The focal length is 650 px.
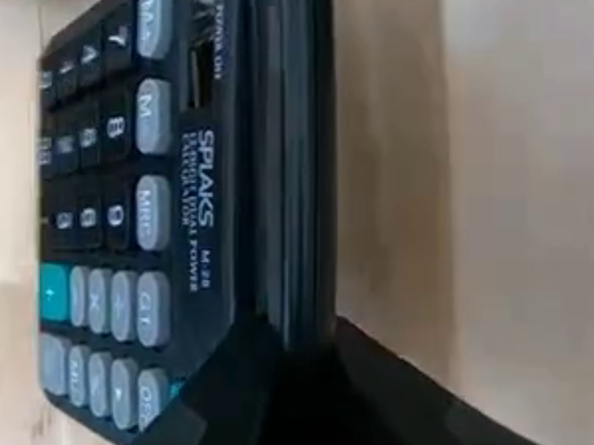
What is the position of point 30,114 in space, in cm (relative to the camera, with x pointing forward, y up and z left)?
(22.5, 3.9, 9.6)

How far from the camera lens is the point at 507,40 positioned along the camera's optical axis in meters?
0.159

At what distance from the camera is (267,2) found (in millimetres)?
102

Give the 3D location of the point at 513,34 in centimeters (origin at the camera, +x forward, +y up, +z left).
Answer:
(15.9, 4.4, -5.1)

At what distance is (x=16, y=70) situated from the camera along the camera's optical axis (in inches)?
8.99

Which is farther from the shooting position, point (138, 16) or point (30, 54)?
point (30, 54)

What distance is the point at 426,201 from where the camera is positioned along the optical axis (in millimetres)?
166

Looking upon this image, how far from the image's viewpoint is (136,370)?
0.419 feet

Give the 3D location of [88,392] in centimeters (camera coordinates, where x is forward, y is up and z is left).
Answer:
(14.5, -3.9, 4.8)

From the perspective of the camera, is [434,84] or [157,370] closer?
[157,370]

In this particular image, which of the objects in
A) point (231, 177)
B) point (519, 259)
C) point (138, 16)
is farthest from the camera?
point (519, 259)

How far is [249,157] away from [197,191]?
1.3 centimetres

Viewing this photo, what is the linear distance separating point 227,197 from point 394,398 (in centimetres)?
4.6

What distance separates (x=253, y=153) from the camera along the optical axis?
0.347 feet

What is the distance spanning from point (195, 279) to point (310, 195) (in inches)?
1.36

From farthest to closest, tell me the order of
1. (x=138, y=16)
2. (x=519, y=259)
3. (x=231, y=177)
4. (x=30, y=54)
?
(x=30, y=54)
(x=519, y=259)
(x=138, y=16)
(x=231, y=177)

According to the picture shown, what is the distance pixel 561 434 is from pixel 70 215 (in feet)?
0.419

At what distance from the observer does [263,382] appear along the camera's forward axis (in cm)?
7.9

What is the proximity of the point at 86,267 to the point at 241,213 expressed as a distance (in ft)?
0.200

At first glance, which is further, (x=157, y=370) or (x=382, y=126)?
(x=382, y=126)

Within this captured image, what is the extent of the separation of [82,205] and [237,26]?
69 mm

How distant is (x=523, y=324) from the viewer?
156 millimetres

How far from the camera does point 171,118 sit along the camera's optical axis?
0.122 meters
